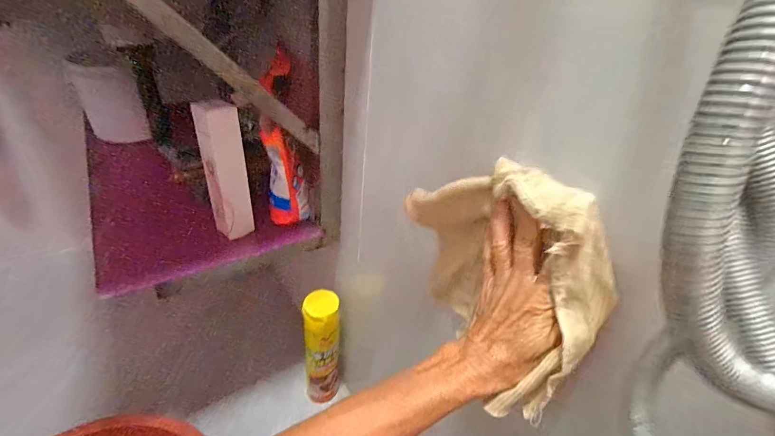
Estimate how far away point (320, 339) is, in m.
0.681
